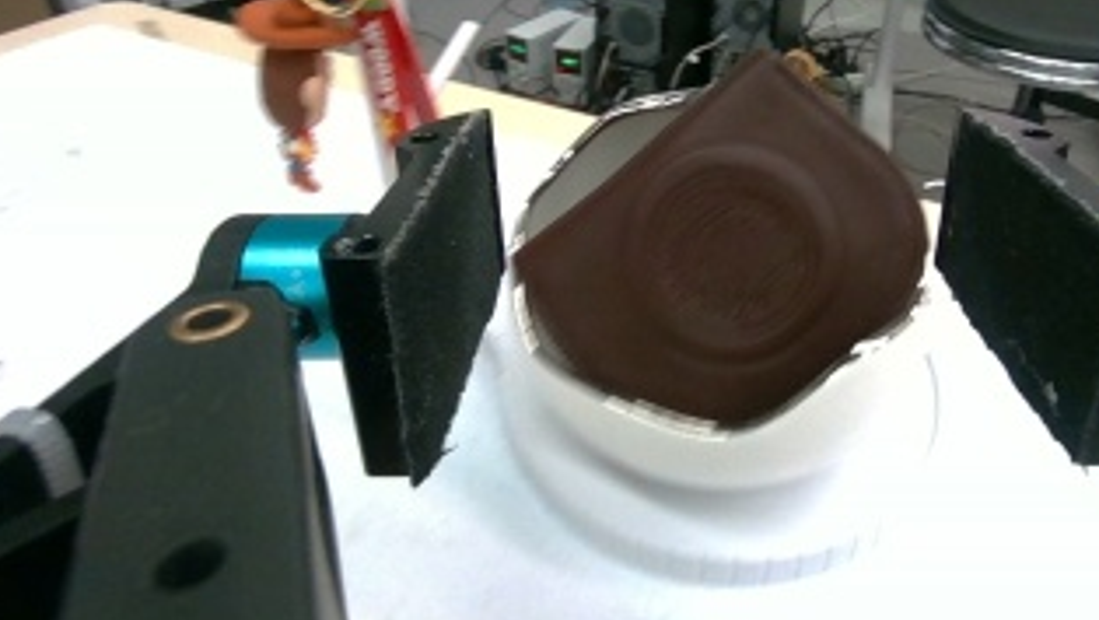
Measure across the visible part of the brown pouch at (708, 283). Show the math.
Actual span ≈ 10.2 cm
Endpoints: (593, 383), (872, 144)
Span in the image = √((872 - 593)² + (383 - 144)²) = 367 px
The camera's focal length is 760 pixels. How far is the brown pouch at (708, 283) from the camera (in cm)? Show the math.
Distance from the camera = focal length · actual span / span in the image = 760 · 10.2 / 367 = 21.1 cm
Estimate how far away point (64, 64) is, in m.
0.52
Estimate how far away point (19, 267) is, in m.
0.35
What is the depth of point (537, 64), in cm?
188.8
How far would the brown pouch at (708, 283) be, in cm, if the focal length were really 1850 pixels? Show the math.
Distance from the camera = focal length · actual span / span in the image = 1850 · 10.2 / 367 = 51.4 cm
